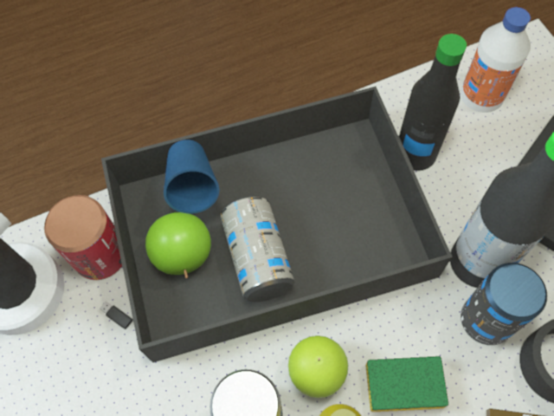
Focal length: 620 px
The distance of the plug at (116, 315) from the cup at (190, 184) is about 19.2 centimeters.
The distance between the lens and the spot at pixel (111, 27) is 216.3 centimeters.
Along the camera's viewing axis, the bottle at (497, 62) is 81.0 centimeters out.
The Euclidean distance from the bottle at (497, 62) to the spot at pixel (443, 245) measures 26.0 centimeters.
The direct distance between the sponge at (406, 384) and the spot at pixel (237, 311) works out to 22.4 centimeters.
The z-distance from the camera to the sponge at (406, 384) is 72.2 centimeters.
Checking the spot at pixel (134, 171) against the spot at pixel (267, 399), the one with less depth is the spot at pixel (267, 399).
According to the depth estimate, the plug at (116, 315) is 78.3 centimeters from the camera.
